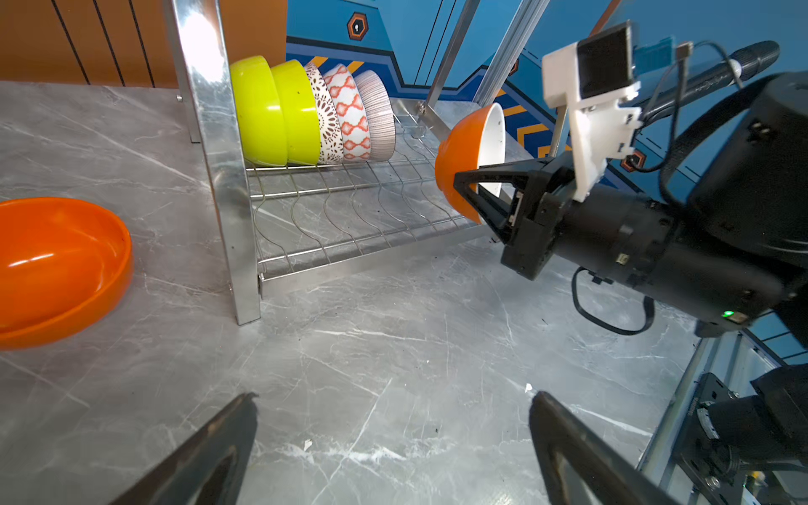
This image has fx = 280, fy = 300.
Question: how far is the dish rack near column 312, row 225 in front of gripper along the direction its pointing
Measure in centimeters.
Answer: 27.6 cm from the fingertips.

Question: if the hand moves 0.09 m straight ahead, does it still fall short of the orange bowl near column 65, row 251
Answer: Yep.

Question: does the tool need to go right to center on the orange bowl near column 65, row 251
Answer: Nope.

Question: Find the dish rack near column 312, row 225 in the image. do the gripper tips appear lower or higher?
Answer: In the image, the gripper tips appear lower than the dish rack near column 312, row 225.

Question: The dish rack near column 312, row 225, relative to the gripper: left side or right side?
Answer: For the dish rack near column 312, row 225, it's left.

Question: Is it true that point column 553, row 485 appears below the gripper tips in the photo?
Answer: Yep.

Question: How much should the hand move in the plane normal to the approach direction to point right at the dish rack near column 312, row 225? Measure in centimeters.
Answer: Move the gripper 10.7 cm left and 5.3 cm down.

